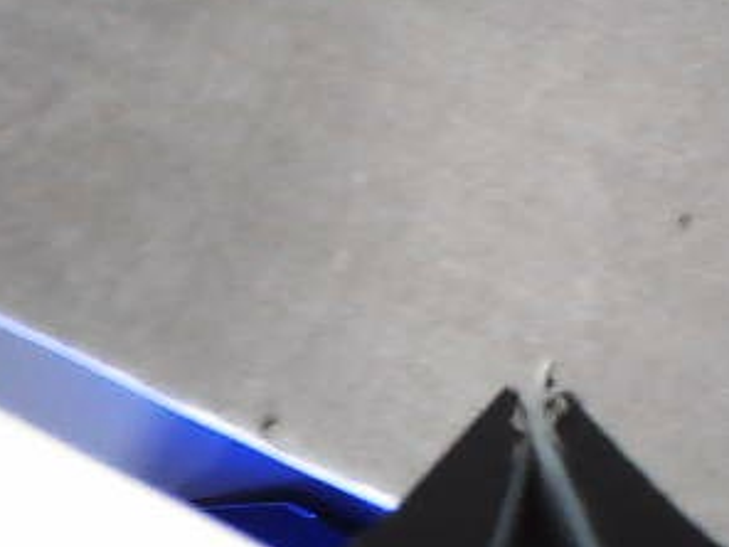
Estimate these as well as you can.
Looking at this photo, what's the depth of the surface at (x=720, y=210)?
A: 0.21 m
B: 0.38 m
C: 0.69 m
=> B
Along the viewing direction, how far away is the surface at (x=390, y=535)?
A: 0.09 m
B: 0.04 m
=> A
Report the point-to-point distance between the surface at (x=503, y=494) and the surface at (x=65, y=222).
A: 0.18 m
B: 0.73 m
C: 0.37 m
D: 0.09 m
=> C
